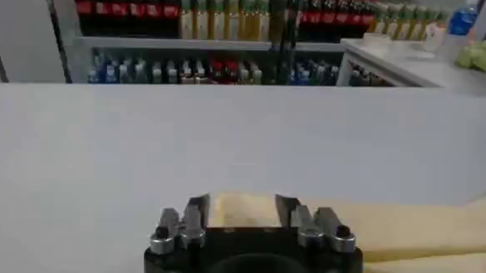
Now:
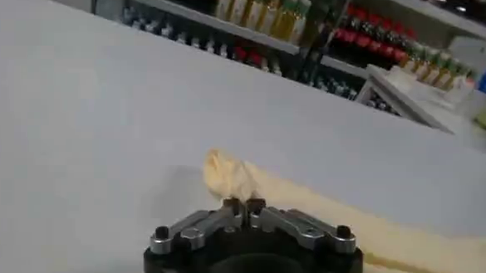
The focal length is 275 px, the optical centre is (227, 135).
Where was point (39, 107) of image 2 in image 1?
[49, 203]
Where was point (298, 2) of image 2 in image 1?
[257, 1]
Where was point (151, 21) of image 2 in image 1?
[123, 61]
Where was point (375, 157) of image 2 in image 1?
[372, 139]
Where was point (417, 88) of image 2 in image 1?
[393, 47]
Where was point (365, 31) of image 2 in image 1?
[328, 8]
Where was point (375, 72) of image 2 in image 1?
[349, 45]
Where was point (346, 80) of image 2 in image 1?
[324, 59]
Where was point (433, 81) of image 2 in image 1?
[406, 35]
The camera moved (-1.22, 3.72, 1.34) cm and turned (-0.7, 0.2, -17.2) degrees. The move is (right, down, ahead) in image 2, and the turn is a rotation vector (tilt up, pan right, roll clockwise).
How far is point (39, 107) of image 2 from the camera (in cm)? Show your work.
Match in image 1: (49, 203)
Lens distortion: small
With the camera's turn undone = (49, 203) rotated by (0.7, -0.2, 17.2) degrees = (36, 144)
Parallax in y = 144 − 107 = 37 px
Pixels from centre = 144 − 135 = 9 px
Depth = (focal length × move down − pixels from centre × move ahead) / parallax = (275 × 3.72 − 9 × 1.34) / 37 = (1023 − 12.06) / 37 = 1010.94 / 37 = 27.3 cm
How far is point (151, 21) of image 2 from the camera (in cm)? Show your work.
Match in image 1: (123, 61)
Lens distortion: small
With the camera's turn undone = (123, 61) rotated by (0.7, -0.2, 17.2) degrees = (149, 30)
Parallax in y = 30 − 21 = 9 px, too small to triangulate
Depth by eye ≈ 137.7 cm
